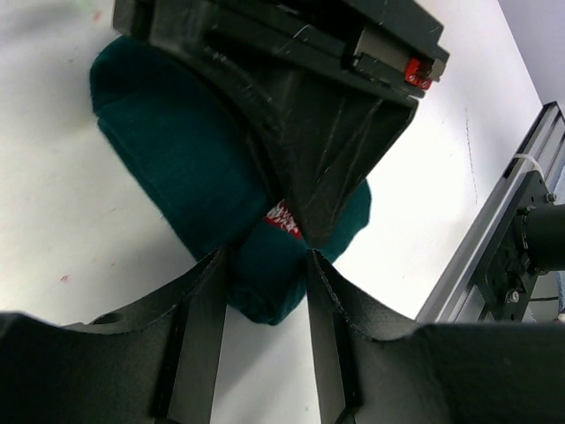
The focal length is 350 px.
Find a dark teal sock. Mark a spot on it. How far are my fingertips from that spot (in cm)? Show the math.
Where the fingertips would meet: pixel (267, 255), depth ≈ 14.9 cm
Dark teal sock: pixel (175, 139), depth ≈ 16.2 cm
Forward = object depth - fingertip depth = 16.2 - 14.9 = 1.3 cm
Right of the fingertips ≈ -4.4 cm
Down from the fingertips ≈ -5.3 cm
Total distance = sqrt(forward^2 + right^2 + down^2) = sqrt(1.3^2 + (-4.4)^2 + (-5.3)^2) = 7.0 cm
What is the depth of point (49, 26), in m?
0.144
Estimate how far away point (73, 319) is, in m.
0.132
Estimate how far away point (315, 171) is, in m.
0.139
